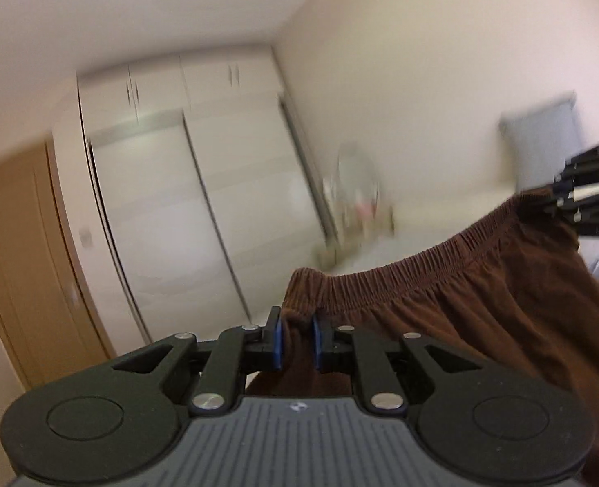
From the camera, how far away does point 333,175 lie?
2.424m

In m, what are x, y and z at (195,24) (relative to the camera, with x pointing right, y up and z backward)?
(-0.793, 1.658, -1.746)

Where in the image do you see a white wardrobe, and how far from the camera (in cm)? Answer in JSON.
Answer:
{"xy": [174, 208], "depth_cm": 209.0}

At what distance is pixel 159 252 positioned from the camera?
6.667ft

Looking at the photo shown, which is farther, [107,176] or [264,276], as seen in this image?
[264,276]

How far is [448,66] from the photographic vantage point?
4.162ft

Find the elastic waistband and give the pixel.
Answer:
(407, 274)

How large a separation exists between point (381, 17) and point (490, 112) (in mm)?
911

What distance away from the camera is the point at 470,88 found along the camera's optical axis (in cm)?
122.6

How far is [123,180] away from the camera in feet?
6.290

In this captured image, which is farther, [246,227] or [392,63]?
[246,227]

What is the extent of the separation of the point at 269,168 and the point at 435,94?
145.1 cm

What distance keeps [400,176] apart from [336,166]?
0.648m

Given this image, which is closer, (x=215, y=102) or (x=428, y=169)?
(x=428, y=169)

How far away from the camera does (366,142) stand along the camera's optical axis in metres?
2.008

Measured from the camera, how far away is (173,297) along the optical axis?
6.739 ft

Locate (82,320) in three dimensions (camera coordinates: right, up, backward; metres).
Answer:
(-1.513, -0.542, -1.663)

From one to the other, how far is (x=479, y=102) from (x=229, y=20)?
1.906 metres

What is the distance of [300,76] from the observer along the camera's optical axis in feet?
7.546
